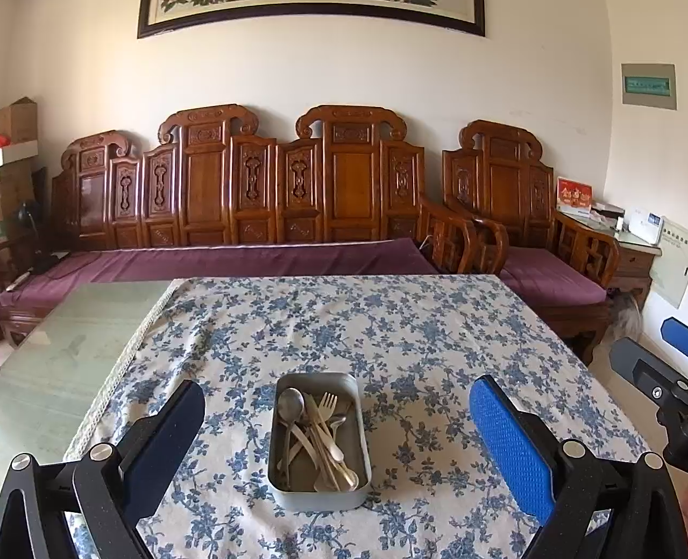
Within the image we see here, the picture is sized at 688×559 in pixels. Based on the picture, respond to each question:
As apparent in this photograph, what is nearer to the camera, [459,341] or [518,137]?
[459,341]

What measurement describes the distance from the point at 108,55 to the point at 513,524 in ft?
7.626

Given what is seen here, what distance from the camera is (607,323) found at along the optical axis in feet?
3.882

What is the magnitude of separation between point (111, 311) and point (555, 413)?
103.6 centimetres

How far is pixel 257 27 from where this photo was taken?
1227 millimetres

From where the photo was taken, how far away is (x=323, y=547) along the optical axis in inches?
11.31

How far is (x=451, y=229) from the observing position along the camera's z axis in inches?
46.94

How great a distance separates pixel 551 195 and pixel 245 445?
1900 millimetres

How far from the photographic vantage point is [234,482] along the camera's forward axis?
0.361 m

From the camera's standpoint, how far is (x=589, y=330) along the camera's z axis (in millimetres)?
1175

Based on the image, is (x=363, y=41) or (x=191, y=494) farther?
(x=363, y=41)

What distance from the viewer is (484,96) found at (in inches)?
56.43

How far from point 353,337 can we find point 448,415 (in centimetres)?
26.3

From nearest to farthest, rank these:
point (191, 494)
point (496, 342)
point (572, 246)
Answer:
point (191, 494) < point (496, 342) < point (572, 246)

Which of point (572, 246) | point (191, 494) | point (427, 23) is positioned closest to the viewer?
point (191, 494)

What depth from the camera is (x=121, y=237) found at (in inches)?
57.06

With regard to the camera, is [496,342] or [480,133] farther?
[480,133]

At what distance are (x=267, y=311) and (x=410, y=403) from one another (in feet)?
1.319

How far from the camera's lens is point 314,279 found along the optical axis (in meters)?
0.920

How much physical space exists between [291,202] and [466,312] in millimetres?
1007

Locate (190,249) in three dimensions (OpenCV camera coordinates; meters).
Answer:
(-0.718, -0.142, 1.428)

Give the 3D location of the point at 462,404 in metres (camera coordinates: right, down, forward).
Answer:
(0.201, 0.210, 0.505)

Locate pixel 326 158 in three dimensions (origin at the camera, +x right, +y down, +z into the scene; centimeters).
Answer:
(-7.8, -56.2, 147.2)
